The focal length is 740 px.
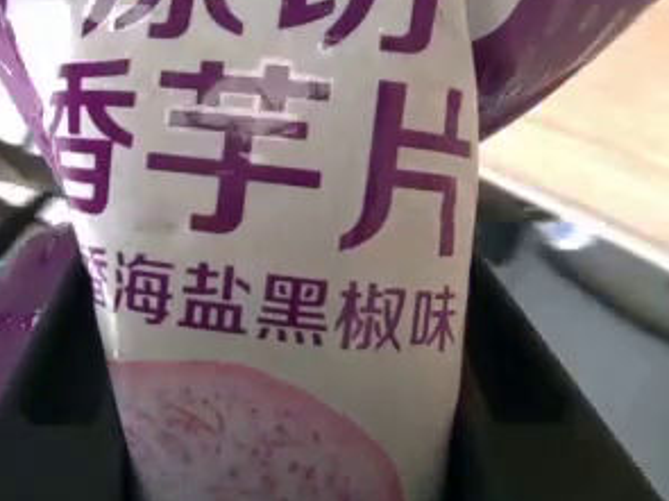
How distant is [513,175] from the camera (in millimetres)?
300

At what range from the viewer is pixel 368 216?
72 mm

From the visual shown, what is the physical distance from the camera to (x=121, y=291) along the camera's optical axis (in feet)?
0.236

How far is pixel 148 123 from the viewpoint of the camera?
0.070 metres

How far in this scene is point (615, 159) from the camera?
265 mm

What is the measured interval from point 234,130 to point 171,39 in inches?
0.44

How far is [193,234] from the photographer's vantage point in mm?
70

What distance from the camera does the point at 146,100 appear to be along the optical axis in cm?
7.0

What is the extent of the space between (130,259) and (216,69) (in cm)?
2.0

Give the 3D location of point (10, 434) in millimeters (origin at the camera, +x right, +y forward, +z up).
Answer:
(-33, 72, -19)

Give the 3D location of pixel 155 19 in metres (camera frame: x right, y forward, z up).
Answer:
(-0.018, 0.070, 0.023)

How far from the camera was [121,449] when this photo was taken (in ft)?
0.240

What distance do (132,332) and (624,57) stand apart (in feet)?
0.800

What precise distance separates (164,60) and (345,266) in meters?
0.027

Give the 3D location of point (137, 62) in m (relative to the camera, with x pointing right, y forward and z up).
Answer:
(-0.019, 0.070, 0.018)

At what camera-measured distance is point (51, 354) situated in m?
0.083

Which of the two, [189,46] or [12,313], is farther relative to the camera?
[12,313]

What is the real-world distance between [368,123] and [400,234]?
0.011 metres

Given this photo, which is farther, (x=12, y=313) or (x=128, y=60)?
(x=12, y=313)
